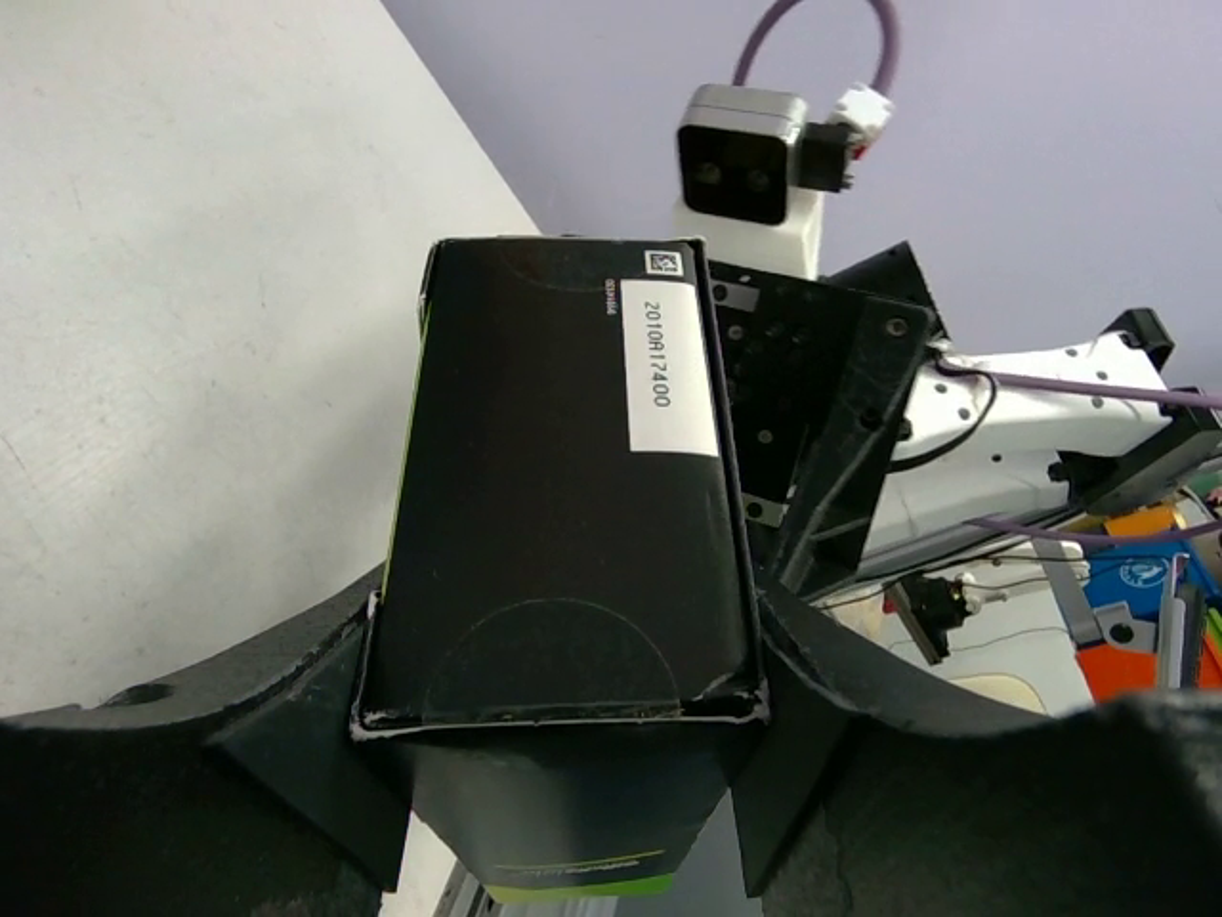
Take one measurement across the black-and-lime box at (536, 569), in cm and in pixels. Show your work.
Physical size ≈ 5.1 cm
Edge pixels: (388, 569), (749, 569)
Size in the image = 749 - 388 = 361 px
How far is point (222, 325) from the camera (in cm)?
41.2
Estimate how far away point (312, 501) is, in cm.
41.5
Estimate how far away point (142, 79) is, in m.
0.432
